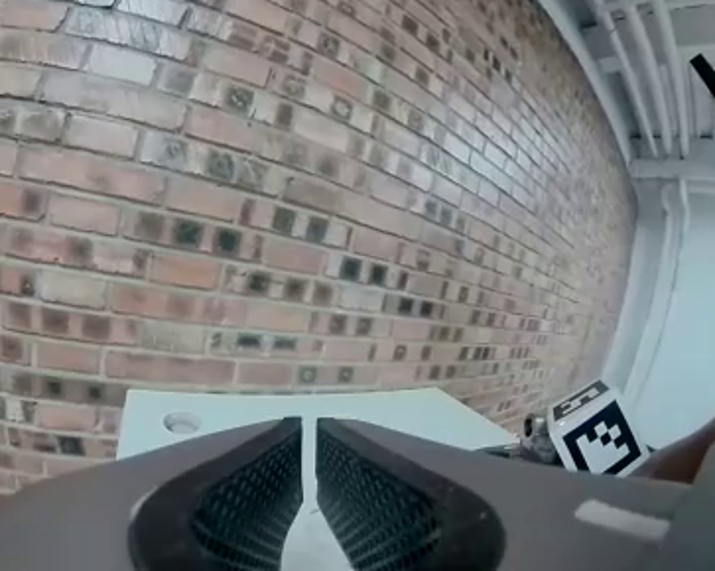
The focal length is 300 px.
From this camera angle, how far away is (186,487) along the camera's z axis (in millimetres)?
58

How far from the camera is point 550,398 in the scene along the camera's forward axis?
65.01 inches

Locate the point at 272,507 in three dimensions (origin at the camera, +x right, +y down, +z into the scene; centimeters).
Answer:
(-2.6, 7.6, 8.4)

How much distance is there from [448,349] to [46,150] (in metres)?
1.02

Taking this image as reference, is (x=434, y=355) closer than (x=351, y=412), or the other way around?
(x=351, y=412)

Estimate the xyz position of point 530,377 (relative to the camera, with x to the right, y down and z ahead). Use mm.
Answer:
(841, 434, 1345)

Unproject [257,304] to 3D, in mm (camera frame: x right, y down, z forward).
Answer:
(-182, 35, 520)

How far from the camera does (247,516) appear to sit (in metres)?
0.07

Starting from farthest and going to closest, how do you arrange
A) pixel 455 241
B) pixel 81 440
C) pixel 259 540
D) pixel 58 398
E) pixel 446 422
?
1. pixel 455 241
2. pixel 446 422
3. pixel 81 440
4. pixel 58 398
5. pixel 259 540

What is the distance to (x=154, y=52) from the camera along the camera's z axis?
1.067 ft

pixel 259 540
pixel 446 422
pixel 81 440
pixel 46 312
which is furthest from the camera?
pixel 446 422

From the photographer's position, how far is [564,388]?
1796 millimetres

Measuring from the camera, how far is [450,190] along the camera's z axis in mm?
751

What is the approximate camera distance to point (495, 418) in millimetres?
1226

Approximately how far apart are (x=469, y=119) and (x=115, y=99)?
32.36 inches

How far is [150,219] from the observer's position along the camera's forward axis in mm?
386

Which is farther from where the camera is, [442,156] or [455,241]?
[455,241]

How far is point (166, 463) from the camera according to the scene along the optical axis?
0.07 m

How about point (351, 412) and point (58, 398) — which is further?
point (351, 412)

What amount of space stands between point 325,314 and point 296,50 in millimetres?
522

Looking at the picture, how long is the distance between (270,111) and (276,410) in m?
0.56

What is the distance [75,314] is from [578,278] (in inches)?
78.75

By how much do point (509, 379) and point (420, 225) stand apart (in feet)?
2.86
